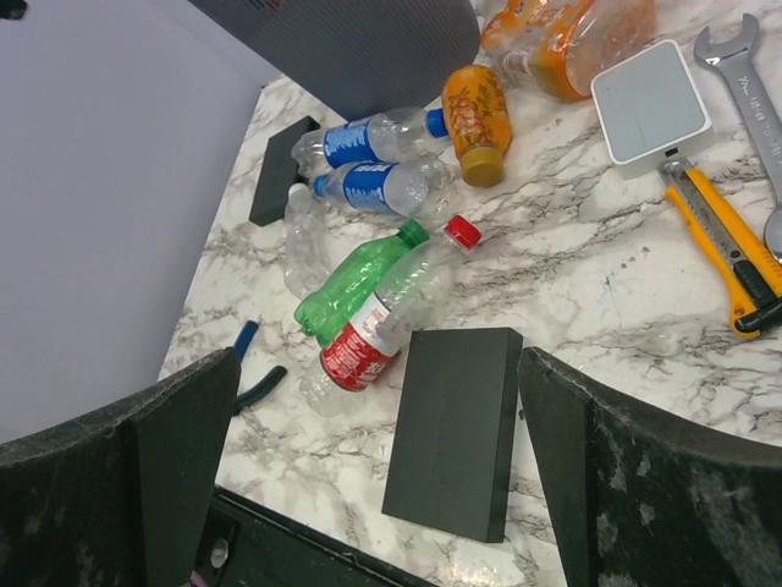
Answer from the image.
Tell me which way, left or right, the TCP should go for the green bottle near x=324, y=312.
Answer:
left
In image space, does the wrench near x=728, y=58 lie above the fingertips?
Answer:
yes
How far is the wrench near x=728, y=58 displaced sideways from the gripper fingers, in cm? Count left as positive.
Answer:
-26.4
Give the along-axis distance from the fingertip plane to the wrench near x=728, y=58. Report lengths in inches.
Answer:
11.5
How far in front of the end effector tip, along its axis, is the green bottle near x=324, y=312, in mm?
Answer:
214
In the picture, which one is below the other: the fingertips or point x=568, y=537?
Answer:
point x=568, y=537
